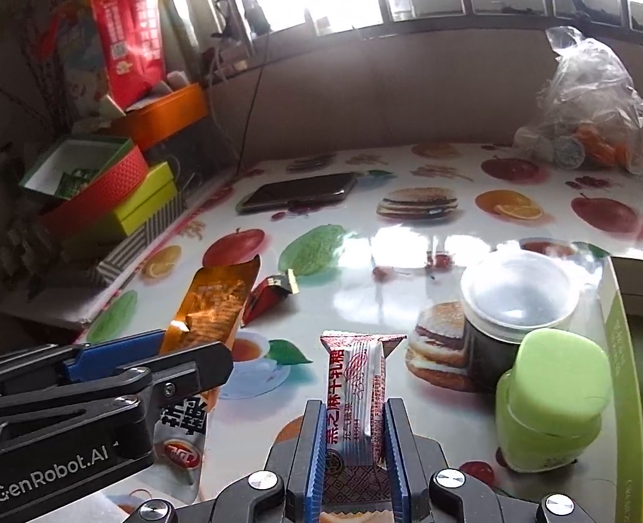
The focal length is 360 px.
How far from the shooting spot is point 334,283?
0.322 metres

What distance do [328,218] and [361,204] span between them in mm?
45

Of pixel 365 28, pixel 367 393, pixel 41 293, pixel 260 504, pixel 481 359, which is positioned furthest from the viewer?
pixel 41 293

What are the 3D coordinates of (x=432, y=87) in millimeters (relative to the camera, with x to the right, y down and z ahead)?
(179, -303, 543)

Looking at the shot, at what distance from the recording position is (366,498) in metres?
0.093

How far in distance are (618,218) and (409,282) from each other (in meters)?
0.255

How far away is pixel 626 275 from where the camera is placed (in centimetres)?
19.8

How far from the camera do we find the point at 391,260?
32.6 cm

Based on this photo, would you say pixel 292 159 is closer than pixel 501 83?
No

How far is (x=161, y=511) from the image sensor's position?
57 mm

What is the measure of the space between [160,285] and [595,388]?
43.7 cm

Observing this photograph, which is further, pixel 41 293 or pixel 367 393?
pixel 41 293

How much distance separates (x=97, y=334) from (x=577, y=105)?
26.32 inches

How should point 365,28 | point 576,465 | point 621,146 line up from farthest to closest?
1. point 365,28
2. point 621,146
3. point 576,465

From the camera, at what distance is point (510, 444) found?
138 millimetres

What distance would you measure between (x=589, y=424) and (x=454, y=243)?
0.763ft

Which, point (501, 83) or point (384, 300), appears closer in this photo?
point (384, 300)

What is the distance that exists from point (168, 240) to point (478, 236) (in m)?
0.434

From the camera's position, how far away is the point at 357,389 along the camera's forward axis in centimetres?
11.4

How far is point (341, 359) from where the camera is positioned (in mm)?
125

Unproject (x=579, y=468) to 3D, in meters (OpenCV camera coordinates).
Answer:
(0.138, 0.106, 0.132)

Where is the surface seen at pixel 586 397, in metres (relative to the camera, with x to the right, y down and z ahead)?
(0.109, 0.052, 0.110)

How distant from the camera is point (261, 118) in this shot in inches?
26.65
